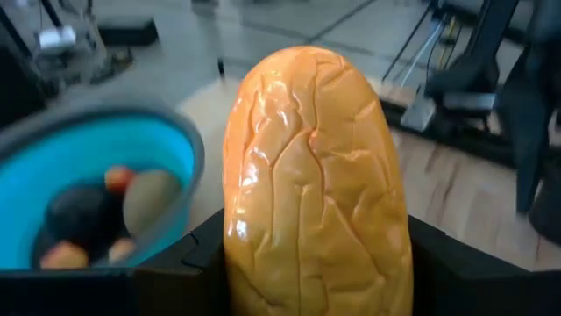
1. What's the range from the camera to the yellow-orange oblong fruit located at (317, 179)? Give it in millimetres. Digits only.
65
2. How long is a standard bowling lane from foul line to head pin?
60 feet, about 18.3 m
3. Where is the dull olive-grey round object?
in the blue container
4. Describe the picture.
A wrinkled orange oblong object fills the middle of the view, with a blue container of rounded items at the left and a blurry floor with dark equipment behind.
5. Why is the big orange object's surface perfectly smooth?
It isn't smooth; its surface is covered in wrinkles and creases.
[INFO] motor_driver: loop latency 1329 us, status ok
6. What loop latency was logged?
The logged loop latency was 1329 us.
